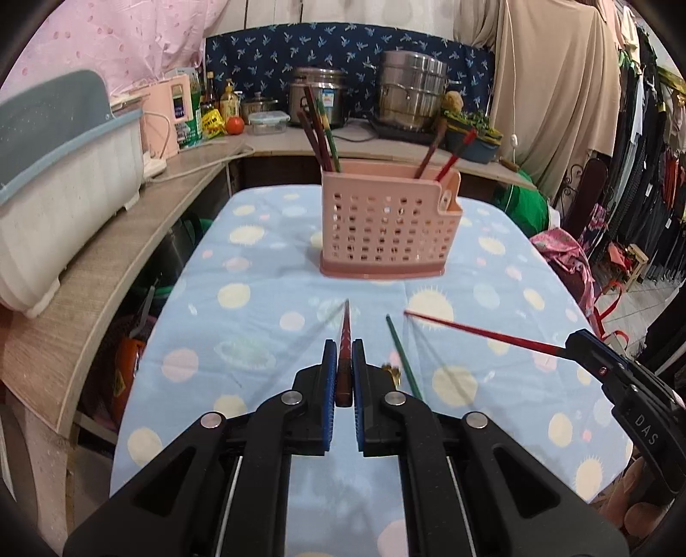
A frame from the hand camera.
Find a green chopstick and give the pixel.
(401, 351)
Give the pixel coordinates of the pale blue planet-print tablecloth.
(257, 309)
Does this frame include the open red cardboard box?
no
